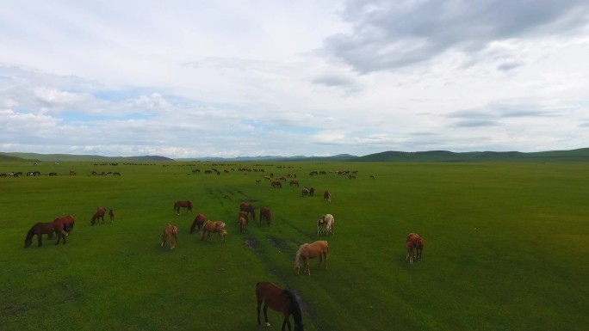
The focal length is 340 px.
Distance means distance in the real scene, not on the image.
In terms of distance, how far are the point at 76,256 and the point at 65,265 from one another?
1.39 meters

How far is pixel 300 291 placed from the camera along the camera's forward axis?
47.9ft

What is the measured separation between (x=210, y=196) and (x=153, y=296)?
27763 mm

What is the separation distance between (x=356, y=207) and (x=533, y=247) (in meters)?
15.6

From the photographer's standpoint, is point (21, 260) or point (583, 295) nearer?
point (583, 295)

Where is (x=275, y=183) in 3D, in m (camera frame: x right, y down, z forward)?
(-2.92, 2.72, 50.94)

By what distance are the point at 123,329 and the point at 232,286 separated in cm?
461

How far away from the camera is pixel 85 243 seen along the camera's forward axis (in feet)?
70.9

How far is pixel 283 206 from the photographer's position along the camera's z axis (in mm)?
34188

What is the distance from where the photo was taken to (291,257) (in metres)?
18.9

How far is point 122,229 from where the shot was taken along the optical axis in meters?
24.9

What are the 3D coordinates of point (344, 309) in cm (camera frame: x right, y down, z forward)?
(190, 556, 1300)

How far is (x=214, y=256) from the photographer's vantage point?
19.1 metres

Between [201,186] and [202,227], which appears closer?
[202,227]

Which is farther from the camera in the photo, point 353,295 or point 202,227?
point 202,227

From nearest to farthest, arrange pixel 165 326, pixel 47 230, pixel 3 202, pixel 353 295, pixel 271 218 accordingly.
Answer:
pixel 165 326, pixel 353 295, pixel 47 230, pixel 271 218, pixel 3 202

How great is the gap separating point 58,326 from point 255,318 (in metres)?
6.93

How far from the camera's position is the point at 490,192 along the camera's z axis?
4584 centimetres

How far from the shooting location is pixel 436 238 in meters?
22.7

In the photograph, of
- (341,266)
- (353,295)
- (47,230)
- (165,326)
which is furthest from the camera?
(47,230)

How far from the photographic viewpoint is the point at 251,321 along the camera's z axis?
40.7 ft

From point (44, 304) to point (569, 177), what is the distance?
8415 cm

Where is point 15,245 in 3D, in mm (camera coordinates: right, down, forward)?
(-17203, 4946, 20891)
